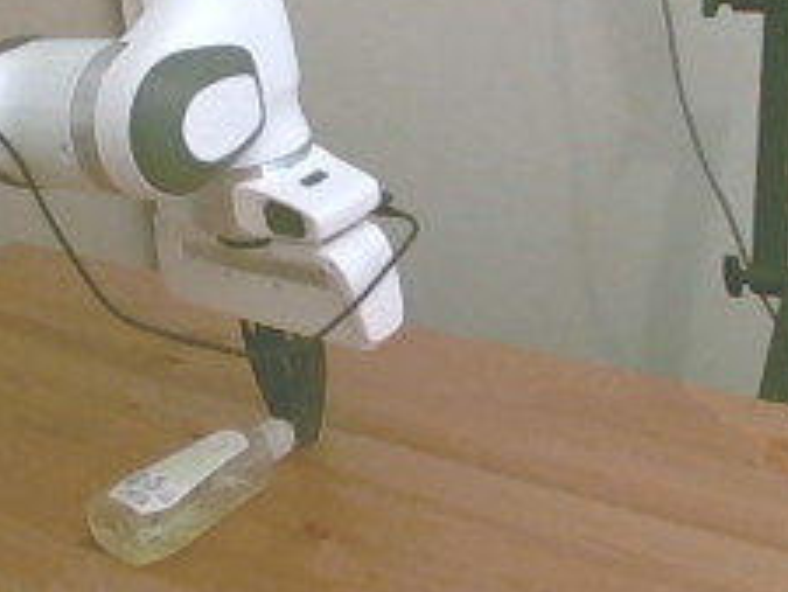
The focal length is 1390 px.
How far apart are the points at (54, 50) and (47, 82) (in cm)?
2.8
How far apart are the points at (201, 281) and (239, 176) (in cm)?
12.7
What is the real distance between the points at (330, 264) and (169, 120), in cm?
15.0
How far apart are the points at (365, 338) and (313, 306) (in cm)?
4.4
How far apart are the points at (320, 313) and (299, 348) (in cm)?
5.0
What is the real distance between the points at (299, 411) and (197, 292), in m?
0.108
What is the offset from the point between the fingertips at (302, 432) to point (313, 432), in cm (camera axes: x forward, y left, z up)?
-1.6, -0.6, 0.4
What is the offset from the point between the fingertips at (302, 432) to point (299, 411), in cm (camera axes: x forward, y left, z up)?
-2.3, 0.4, 2.0
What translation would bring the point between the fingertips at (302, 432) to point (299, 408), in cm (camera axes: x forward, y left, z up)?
-2.5, 0.4, 2.3
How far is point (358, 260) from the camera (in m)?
0.859
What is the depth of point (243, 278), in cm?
93.7
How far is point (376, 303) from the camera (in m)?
0.865
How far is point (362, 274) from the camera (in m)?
0.858
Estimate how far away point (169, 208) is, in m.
0.973
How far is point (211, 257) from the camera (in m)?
0.959
